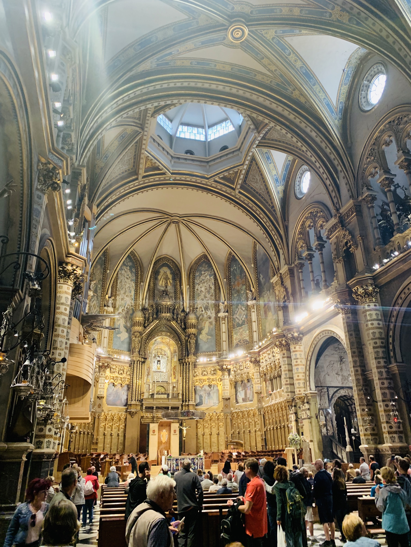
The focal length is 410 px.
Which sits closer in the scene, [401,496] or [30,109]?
[401,496]

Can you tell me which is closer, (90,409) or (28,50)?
(28,50)

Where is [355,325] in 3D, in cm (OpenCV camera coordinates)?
(577, 199, 1594)

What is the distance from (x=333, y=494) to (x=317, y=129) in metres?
14.8

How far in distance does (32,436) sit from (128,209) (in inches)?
723

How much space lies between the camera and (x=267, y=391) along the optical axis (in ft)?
80.1

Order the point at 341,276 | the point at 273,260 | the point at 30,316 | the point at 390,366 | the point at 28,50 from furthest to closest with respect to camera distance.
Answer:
1. the point at 273,260
2. the point at 341,276
3. the point at 390,366
4. the point at 30,316
5. the point at 28,50

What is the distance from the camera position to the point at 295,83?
17156 mm

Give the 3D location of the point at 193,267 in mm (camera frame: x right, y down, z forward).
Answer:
(-930, -430, 32219)

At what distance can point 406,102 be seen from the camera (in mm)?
14094

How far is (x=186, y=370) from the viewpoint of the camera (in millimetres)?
29531

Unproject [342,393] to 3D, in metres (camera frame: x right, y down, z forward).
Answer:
(6.84, 6.02, 20.66)

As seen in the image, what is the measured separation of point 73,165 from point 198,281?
65.3 ft

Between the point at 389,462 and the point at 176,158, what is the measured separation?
20586mm

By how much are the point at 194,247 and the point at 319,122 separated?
51.0ft

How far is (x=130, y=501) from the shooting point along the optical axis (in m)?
6.04

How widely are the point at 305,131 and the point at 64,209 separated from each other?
1175cm

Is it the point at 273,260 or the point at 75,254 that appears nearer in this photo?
the point at 75,254

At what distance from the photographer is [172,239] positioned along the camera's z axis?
31.1 metres

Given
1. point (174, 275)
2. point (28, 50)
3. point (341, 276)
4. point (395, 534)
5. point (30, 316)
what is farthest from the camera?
point (174, 275)

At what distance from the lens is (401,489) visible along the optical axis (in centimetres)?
548

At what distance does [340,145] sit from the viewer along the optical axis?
17375mm

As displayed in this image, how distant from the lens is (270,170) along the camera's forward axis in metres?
23.2
